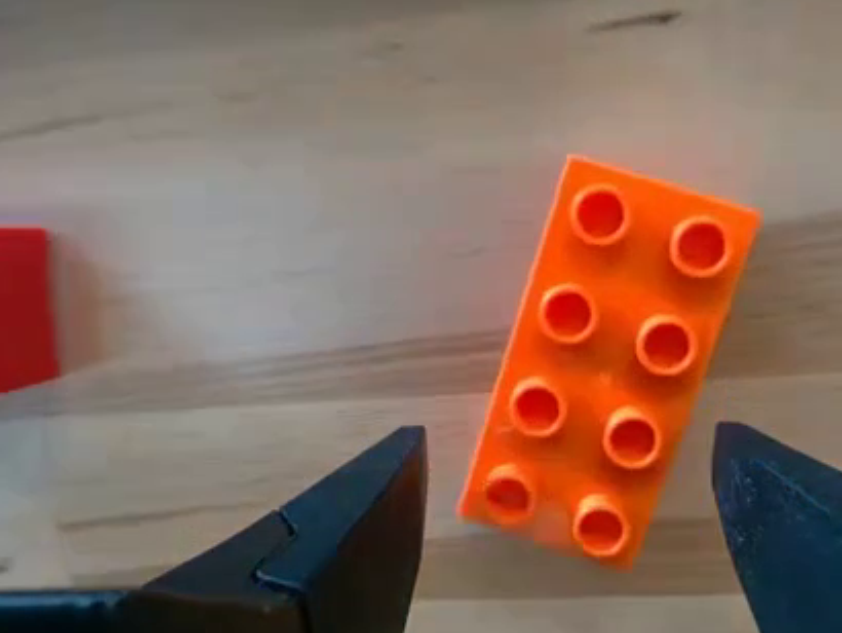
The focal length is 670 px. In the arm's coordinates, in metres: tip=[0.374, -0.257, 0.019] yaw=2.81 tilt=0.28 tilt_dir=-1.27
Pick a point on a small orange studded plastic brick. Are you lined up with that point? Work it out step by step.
Small orange studded plastic brick: pixel (610, 356)
Going straight down, the gripper lands at: (579, 444)
Gap right in the picture ~ 0.005 m
Gap up in the picture ~ 0.014 m
Picture right, in the arm's axes = (cos(yaw), sin(yaw)) = (cos(2.81), sin(2.81)) = (-0.946, 0.326)
Picture up, in the arm's axes = (-sin(yaw), cos(yaw)) = (-0.326, -0.946)
Move = gap right * picture right + gap up * picture up = 0.005 * (-0.946, 0.326) + 0.014 * (-0.326, -0.946) = (-0.009, -0.012) m
New position = tip + move = (0.374, -0.257) + (-0.009, -0.012) = (0.365, -0.269) m
Distance to move = sqrt((-0.009)**2 + (-0.012)**2) = 0.015 m
Lined up (within 0.02 m)? 0.015 < 0.02, so yes
